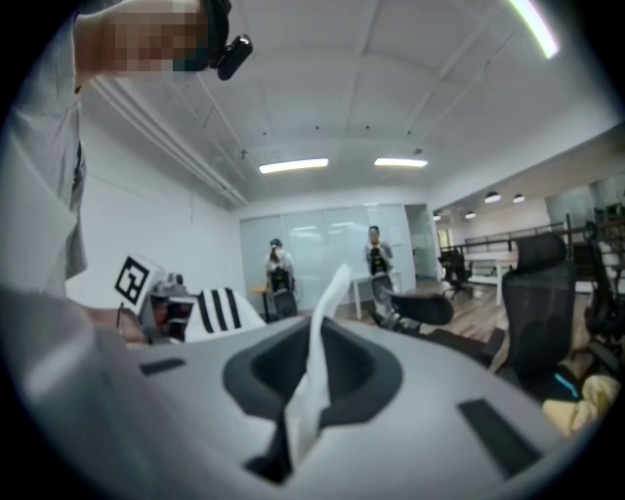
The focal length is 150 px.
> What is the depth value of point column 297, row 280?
3.49 m.
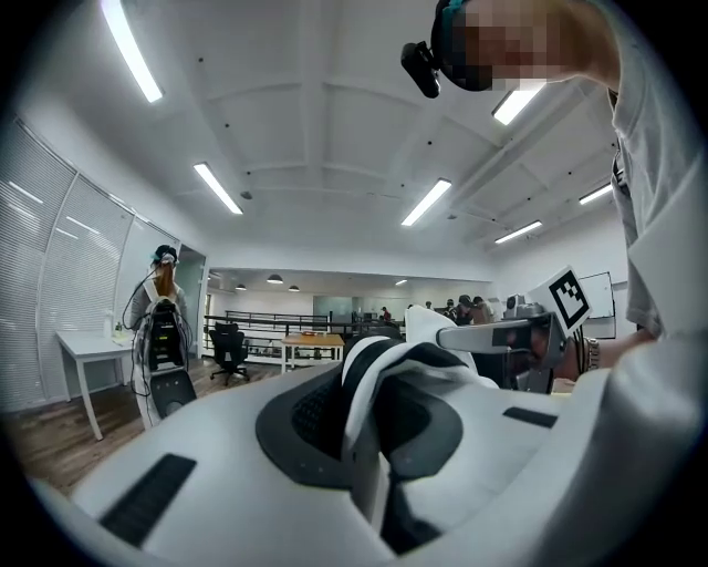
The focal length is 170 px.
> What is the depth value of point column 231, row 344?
2.10 m.
